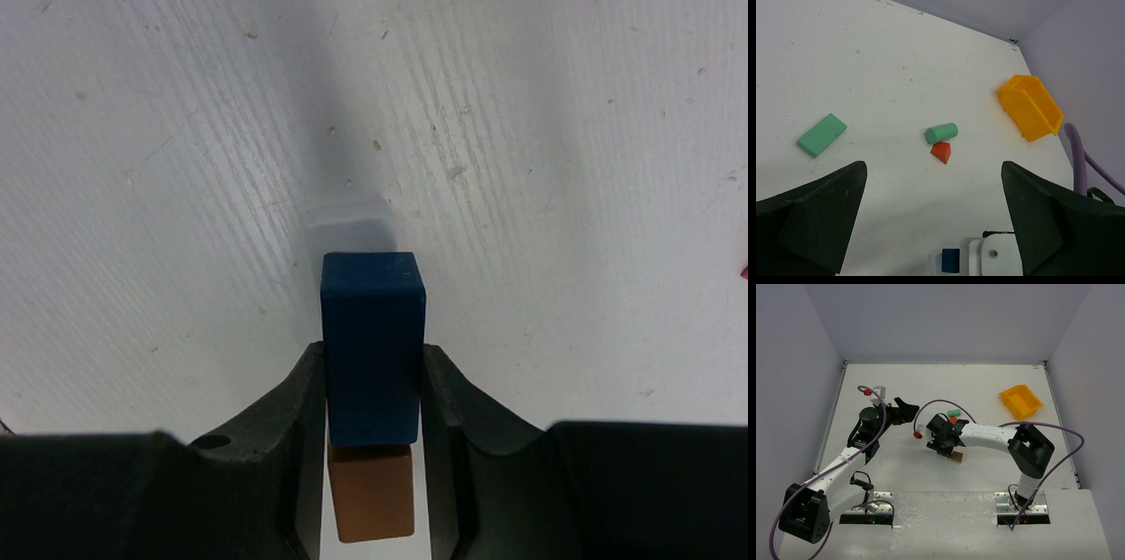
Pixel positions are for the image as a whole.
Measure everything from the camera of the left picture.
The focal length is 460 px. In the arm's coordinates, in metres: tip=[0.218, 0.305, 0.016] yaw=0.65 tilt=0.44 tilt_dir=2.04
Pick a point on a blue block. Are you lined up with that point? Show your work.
Blue block: at (372, 313)
Going straight down, the gripper lands at: (379, 342)
Error right in the picture ≈ -0.003 m
Error up in the picture ≈ 0.017 m
Picture right, in the arm's axes = (cos(yaw), sin(yaw)) = (cos(0.65), sin(0.65)) = (0.796, 0.605)
Picture up, in the arm's axes = (-sin(yaw), cos(yaw)) = (-0.605, 0.796)
Move = error right · picture right + error up · picture up = -0.003 · (0.796, 0.605) + 0.017 · (-0.605, 0.796) = (-0.013, 0.012) m
New position = tip + move = (0.218, 0.305) + (-0.013, 0.012) = (0.205, 0.317) m
Distance to move = √((-0.013)² + 0.012²) = 0.018 m
Lined up (within 0.02 m)? 0.018 < 0.02, so yes
